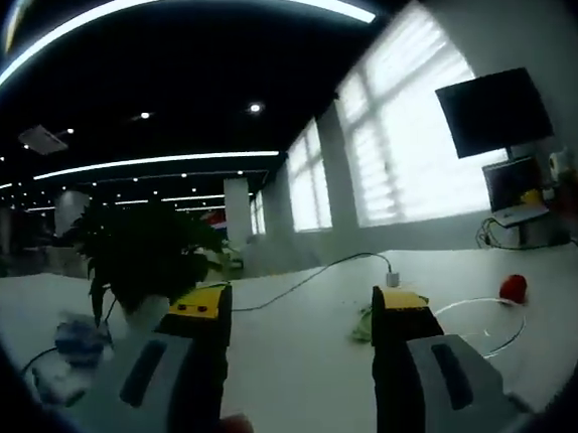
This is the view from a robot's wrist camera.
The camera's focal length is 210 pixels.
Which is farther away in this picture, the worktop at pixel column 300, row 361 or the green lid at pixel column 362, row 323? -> The green lid.
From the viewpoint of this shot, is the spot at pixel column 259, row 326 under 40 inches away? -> Yes.
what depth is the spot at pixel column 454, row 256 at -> 721 millimeters.
